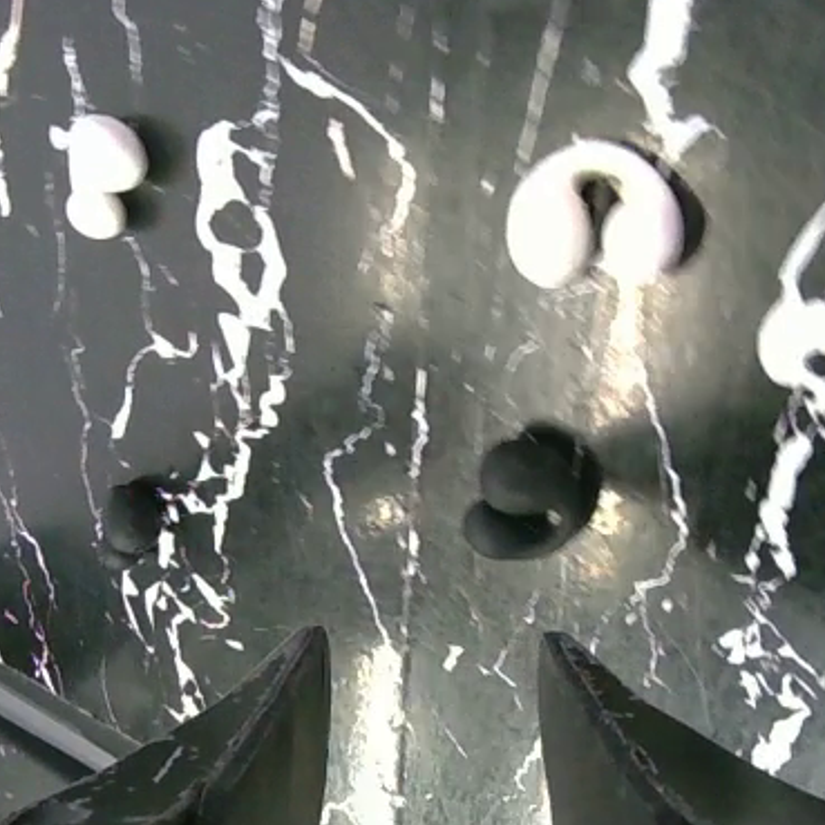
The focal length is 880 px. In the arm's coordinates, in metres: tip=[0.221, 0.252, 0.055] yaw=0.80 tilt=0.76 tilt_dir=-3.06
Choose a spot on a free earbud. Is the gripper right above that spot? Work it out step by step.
Free earbud: pixel (551, 235)
Going straight down, the gripper lands at: (543, 566)
Offset right in the image ≈ 0.003 m
Offset up in the image ≈ 0.064 m
Image right, in the arm's axes = (cos(yaw), sin(yaw)) = (cos(0.80), sin(0.80)) = (0.697, 0.717)
Image up, in the arm's axes = (-sin(yaw), cos(yaw)) = (-0.717, 0.697)
Move = offset right * image right + offset up * image up = 0.003 * (0.697, 0.717) + 0.064 * (-0.717, 0.697) = (-0.044, 0.047) m
New position = tip + move = (0.221, 0.252) + (-0.044, 0.047) = (0.177, 0.299) m
Distance to move = sqrt((-0.044)^2 + 0.047^2) = 0.064 m
Lined up (within 0.02 m)? 0.064 >= 0.02, so no
